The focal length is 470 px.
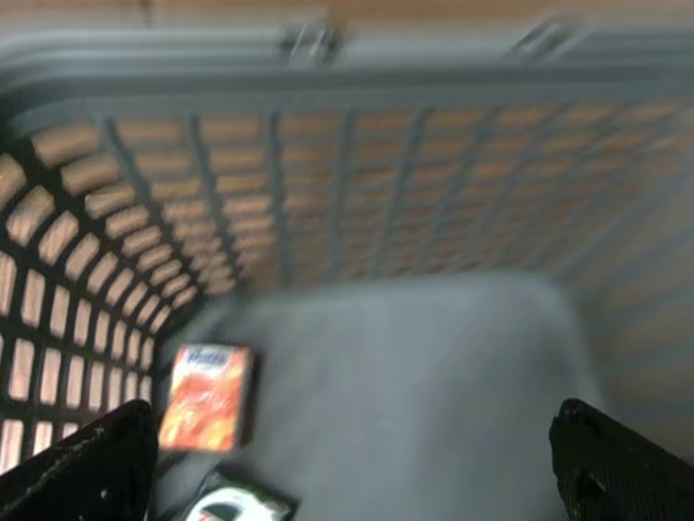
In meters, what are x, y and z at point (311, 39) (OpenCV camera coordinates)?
(-0.013, -0.082, 0.174)

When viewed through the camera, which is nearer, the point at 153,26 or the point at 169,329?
the point at 153,26

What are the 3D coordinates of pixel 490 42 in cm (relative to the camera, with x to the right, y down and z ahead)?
(5.8, -8.7, 18.8)

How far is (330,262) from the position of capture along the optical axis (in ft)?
1.19

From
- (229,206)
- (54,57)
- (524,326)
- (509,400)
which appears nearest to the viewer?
(54,57)

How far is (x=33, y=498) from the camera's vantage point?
0.213 ft

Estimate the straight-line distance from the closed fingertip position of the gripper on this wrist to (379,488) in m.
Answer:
0.29

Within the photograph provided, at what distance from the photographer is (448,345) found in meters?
0.40

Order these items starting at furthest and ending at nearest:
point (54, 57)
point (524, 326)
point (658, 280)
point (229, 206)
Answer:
point (524, 326) → point (658, 280) → point (229, 206) → point (54, 57)

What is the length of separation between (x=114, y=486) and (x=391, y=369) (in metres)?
0.32

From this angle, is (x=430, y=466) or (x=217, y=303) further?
(x=217, y=303)

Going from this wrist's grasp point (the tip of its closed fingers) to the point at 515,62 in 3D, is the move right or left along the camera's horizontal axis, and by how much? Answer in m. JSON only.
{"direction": "right", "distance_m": 0.071}

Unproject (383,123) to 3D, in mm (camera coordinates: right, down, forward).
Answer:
(17, -64, 221)

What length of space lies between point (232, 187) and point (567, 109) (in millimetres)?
175

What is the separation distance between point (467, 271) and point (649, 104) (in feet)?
0.67

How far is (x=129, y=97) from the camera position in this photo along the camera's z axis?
18.6 cm

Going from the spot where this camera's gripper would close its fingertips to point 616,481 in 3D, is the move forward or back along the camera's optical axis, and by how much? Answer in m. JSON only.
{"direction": "back", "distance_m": 0.025}

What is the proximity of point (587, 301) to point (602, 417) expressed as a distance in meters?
0.36

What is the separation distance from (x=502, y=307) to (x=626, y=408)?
0.12 m

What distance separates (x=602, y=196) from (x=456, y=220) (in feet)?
0.33

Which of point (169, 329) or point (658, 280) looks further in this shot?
point (169, 329)

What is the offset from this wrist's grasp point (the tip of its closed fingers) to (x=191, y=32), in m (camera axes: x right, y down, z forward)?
(-0.056, -0.116, 0.073)

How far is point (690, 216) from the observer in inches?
11.39

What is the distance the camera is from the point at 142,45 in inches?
6.59

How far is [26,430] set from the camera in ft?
0.71

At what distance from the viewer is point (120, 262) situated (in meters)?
0.29

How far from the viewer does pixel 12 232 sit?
0.20 metres
